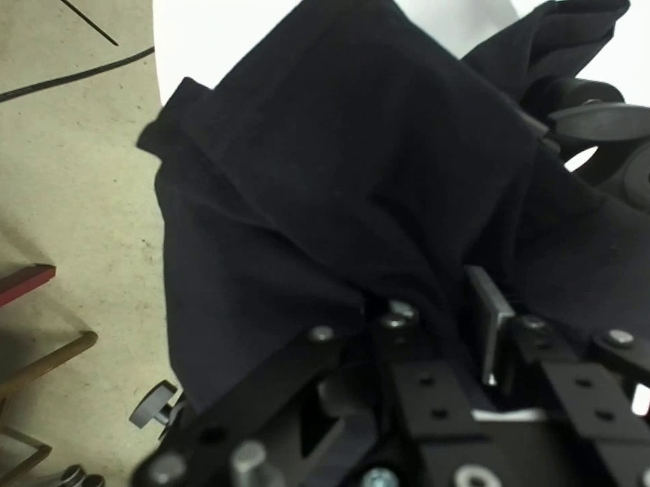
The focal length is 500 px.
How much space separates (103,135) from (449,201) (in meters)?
1.27

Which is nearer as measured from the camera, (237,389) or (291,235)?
(237,389)

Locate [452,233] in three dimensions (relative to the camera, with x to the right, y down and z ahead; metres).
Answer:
(0.038, -0.003, 0.147)

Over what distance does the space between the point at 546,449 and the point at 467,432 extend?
17mm

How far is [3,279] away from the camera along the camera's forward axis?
137.1cm

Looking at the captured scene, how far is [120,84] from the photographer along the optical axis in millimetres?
1190

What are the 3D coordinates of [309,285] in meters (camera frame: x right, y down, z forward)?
(-0.005, 0.013, 0.158)

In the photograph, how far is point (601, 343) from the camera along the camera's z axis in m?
0.12

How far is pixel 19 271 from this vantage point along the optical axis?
140.7 cm

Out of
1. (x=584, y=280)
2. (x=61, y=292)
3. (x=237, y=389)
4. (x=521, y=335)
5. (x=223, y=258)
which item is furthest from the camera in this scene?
(x=61, y=292)

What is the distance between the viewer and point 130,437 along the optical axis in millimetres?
1606

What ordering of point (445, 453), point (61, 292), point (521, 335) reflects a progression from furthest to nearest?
point (61, 292) > point (521, 335) > point (445, 453)

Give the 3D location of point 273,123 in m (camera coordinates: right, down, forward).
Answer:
(-0.016, -0.037, 0.156)

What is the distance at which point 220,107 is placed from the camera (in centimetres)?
16.0

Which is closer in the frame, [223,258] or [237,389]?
[237,389]

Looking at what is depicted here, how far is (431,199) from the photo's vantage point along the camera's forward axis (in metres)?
0.15

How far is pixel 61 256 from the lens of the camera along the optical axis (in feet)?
4.57

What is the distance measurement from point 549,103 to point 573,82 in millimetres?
11

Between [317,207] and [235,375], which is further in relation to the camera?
[235,375]

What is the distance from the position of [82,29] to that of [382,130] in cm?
123.9

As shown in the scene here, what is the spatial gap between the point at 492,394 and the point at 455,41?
0.31 metres

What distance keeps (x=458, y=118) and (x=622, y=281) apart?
0.226 feet

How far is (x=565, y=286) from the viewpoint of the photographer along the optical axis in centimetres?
14.6
